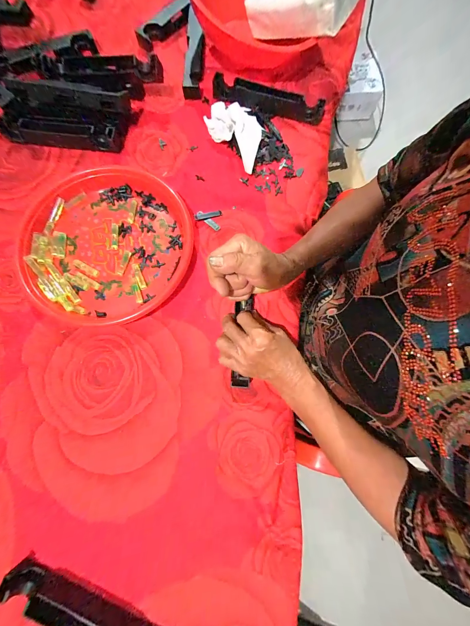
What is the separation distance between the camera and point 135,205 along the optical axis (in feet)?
1.349

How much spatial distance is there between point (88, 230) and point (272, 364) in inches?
13.87

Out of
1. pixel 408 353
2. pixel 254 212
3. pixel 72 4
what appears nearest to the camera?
pixel 408 353

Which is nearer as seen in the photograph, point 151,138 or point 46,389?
point 46,389

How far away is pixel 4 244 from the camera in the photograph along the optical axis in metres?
0.407

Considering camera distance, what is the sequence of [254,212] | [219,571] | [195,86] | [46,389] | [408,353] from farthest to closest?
[195,86], [254,212], [46,389], [219,571], [408,353]

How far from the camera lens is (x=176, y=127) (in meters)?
0.455

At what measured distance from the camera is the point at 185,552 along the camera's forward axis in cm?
30.0

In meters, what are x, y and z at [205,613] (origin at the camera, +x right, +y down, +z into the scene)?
(-0.033, 0.340, 0.288)

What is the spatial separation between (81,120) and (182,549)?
2.097ft

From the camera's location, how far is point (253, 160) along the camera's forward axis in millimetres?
421

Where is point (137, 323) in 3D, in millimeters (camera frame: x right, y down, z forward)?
(-142, 15, 371)

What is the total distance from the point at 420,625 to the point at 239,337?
1770 millimetres

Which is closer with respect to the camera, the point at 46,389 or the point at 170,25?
the point at 46,389

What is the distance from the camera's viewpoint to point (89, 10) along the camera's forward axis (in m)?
0.520

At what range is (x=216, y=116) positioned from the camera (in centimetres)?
41.5

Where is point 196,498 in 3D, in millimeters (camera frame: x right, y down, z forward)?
(-48, 231, 317)

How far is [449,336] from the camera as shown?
167 mm

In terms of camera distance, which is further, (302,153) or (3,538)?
(302,153)

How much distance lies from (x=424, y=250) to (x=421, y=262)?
0.033 ft

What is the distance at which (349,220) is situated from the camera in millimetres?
329

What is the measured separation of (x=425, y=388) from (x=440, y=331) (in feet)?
0.133

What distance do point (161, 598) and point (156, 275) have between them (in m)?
0.395
